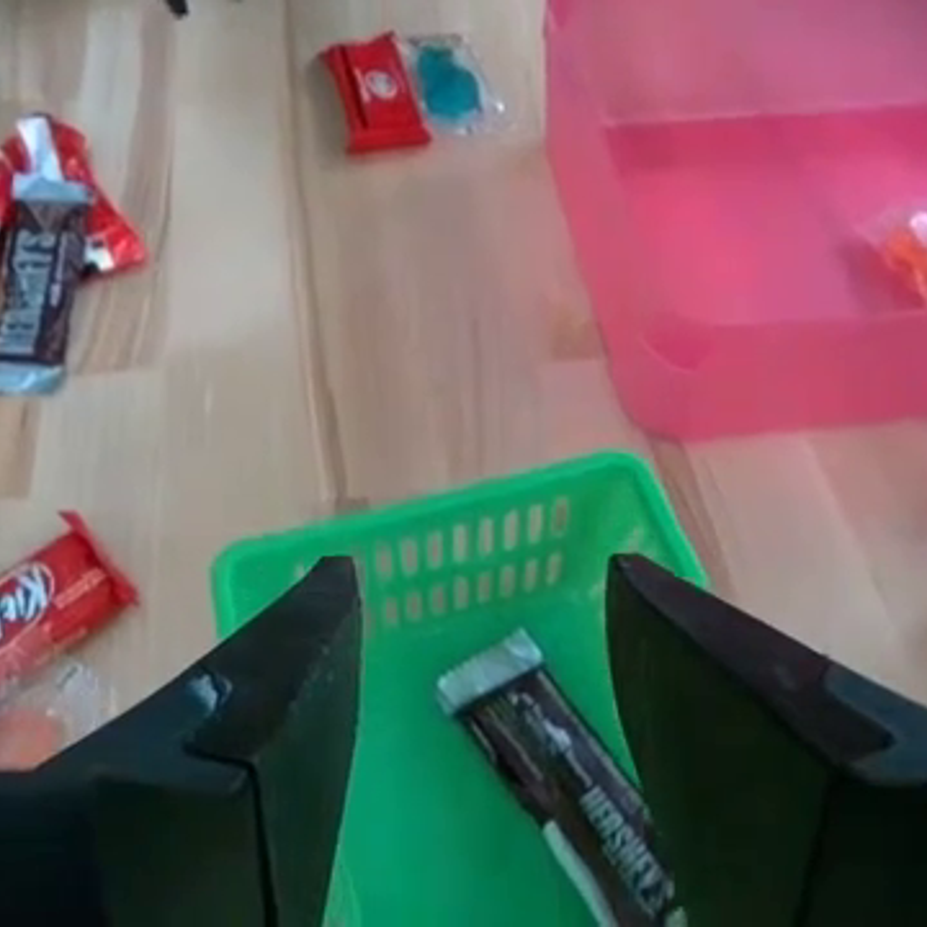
<question>To drag the orange sweet toward the middle of the image, which side of it do you hold, left or right? Return JSON.</question>
<answer>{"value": "left"}</answer>
<question>Suppose a depth-based mist overlay is applied to the picture. Which of the dark bar or the orange sweet would be hidden less by the mist? Return JSON.</question>
<answer>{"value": "the dark bar"}</answer>
<question>Reading the picture as a north-up map, is the orange sweet further north than the dark bar? Return JSON.</question>
<answer>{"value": "yes"}</answer>
<question>If the gripper was sweeping leftward in the camera view to line up with the orange sweet and stopped now, which describes its error, overshot or stopped short? Return JSON.</question>
<answer>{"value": "overshot"}</answer>
<question>Does the dark bar fall short of being as far from the camera as the orange sweet? Return JSON.</question>
<answer>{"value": "yes"}</answer>
<question>If you rotated this photo by 180 degrees, would the orange sweet be the lower of the two, compared with the dark bar? Return JSON.</question>
<answer>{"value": "yes"}</answer>
